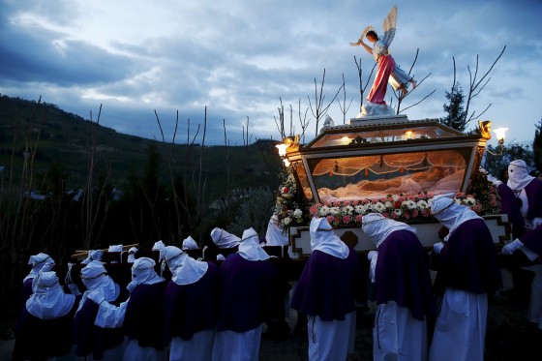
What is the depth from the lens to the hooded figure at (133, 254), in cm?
786.1
